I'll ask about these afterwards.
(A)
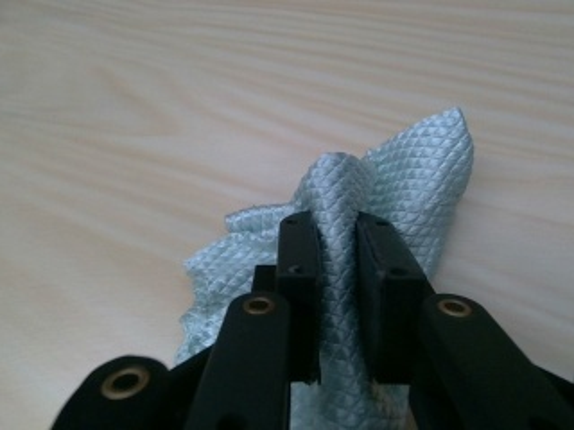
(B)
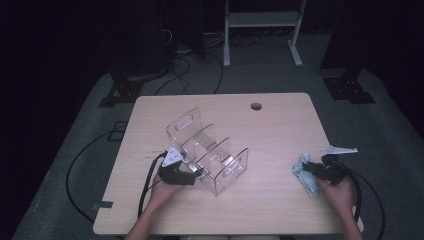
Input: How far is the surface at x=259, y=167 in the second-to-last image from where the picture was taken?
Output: about 144 mm
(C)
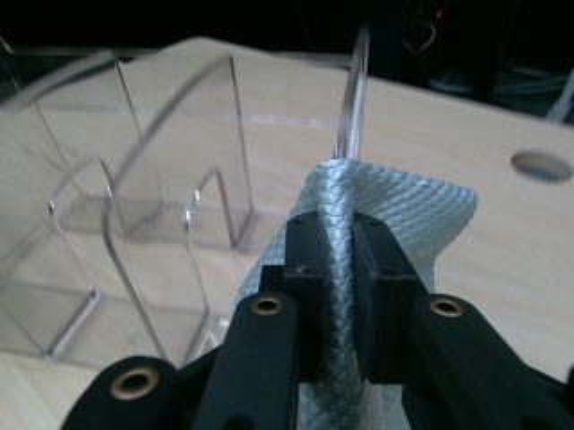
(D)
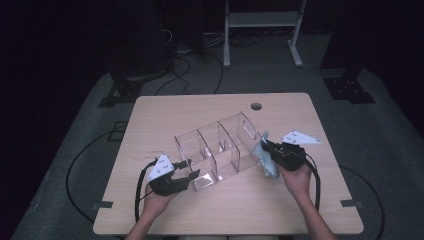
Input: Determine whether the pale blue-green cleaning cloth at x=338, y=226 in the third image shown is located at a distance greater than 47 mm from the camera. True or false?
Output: true
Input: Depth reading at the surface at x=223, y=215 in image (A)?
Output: about 137 mm
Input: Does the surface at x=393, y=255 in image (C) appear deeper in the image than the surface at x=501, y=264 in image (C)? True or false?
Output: false
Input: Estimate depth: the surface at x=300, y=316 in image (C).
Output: about 72 mm
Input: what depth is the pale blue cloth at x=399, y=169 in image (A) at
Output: about 99 mm
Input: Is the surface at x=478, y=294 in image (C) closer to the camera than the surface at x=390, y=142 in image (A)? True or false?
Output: false
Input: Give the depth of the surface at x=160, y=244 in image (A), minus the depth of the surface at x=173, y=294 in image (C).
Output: -122 mm
